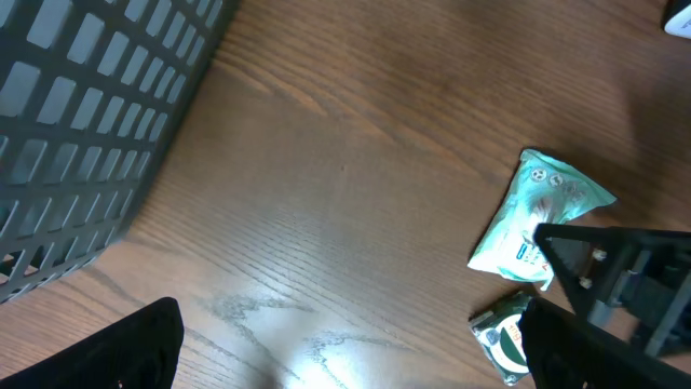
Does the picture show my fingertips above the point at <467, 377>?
Yes.
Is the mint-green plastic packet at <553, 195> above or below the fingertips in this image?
In the image, the mint-green plastic packet at <553, 195> is above the fingertips.
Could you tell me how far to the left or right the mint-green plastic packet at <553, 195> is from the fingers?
7 in to the right, roughly.
